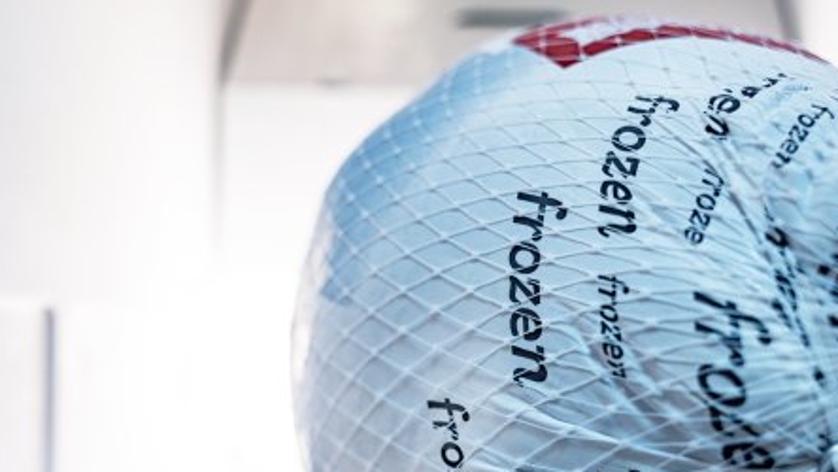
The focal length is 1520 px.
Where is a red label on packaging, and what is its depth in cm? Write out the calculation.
Location: (612, 36)
Edge pixels: (514, 40), (816, 55)
Apparent span = √((816 - 514)² + (55 - 40)²) = 302 px
Physical span ≈ 10.7 cm
Distance from the camera = focal length · physical span / apparent span = 1520 · 10.7 / 302 = 53.9 cm
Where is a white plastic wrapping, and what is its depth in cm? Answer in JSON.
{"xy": [659, 342], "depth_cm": 44.8}
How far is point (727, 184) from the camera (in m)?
0.463
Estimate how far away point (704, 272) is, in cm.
45.0
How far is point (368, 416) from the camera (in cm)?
50.3
